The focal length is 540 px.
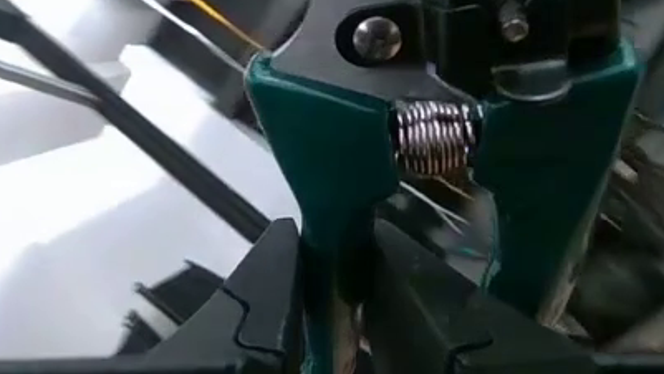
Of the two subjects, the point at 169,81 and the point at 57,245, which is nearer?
the point at 57,245

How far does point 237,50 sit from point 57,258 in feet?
6.339

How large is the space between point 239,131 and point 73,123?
1.221 meters

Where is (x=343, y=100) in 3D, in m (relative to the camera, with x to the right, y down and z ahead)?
(0.002, -0.014, 0.086)

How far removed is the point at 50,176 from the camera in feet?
10.520

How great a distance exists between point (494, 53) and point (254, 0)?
4.031 metres

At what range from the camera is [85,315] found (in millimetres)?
2851

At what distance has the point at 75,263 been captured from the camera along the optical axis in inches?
117.00

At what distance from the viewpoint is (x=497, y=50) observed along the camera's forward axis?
82 millimetres

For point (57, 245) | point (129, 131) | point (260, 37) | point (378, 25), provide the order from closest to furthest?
point (378, 25) → point (129, 131) → point (57, 245) → point (260, 37)

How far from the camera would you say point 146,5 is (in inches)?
145.29

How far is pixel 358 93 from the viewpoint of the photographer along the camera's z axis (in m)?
0.087

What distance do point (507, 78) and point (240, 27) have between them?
4036 millimetres

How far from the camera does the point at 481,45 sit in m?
0.081

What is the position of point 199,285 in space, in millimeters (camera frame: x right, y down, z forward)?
(-825, 606, 3297)

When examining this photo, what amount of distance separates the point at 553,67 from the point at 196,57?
4.191 metres

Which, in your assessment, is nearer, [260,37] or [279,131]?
[279,131]

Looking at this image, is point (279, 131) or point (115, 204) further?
point (115, 204)

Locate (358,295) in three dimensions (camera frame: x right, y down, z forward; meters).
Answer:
(0.005, 0.020, 0.102)

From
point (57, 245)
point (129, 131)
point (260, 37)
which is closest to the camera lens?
point (129, 131)

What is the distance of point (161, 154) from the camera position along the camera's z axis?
2.514ft

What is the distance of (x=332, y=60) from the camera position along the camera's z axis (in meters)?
0.085
